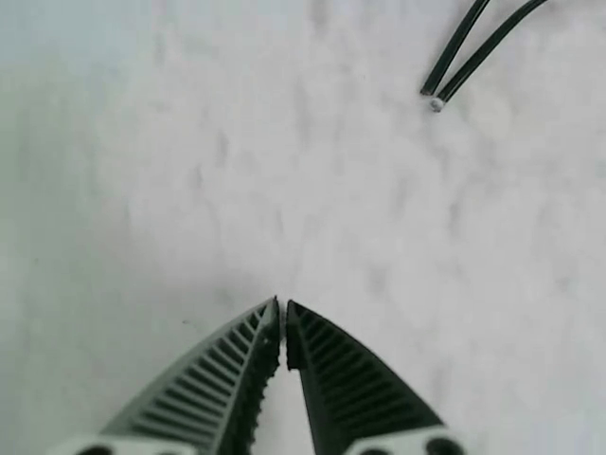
How far apart are the surface at column 120, row 427 and the surface at column 436, row 162 in real space, point to point? 12.5 cm.
How far apart are the surface at column 78, row 18 and the surface at column 506, row 198 in real space, point to point? 17.7 cm.
How far apart are the surface at column 245, row 106 and the surface at column 457, row 159 in real space, point to point? 7.9 cm.
Which one is deeper in the image, the surface at column 120, row 427 or the surface at column 220, row 175? The surface at column 220, row 175.
Find out if the surface at column 245, row 106 is farther than 9 cm from the camera Yes.
